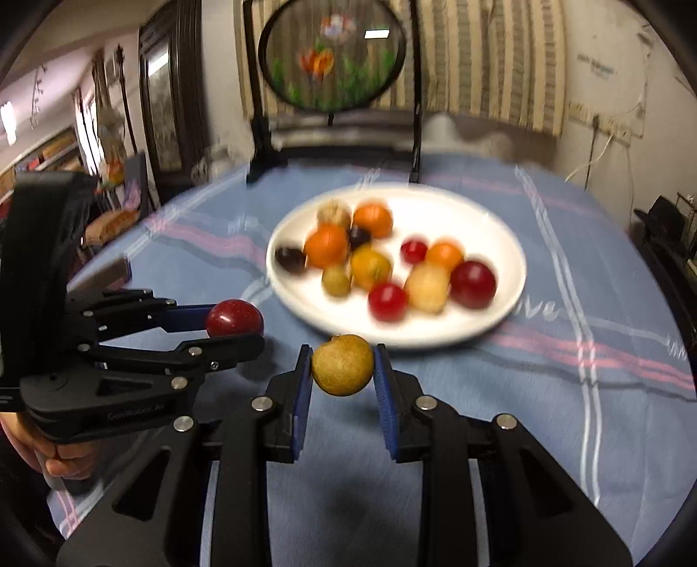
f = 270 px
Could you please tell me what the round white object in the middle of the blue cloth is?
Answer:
It is a white plate.
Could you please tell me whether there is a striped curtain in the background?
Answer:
Yes, there is a striped curtain in the background.
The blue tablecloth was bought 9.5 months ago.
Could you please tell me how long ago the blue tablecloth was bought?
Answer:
9.5 months ago
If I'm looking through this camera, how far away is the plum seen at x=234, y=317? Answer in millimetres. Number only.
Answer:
153
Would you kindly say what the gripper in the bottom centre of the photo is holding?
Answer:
It is holding a small, round, yellow-brown fruit.
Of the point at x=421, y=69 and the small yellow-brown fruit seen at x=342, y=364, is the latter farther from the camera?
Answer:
no
